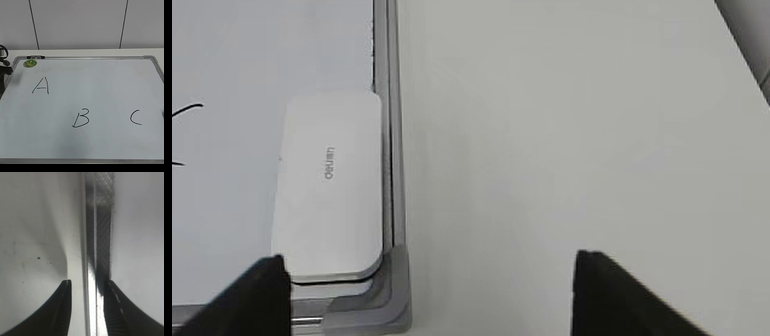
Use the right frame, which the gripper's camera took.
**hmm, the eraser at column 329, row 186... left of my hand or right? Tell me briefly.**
Easy: left.

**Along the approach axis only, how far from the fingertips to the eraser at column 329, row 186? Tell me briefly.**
20.8 centimeters ahead.

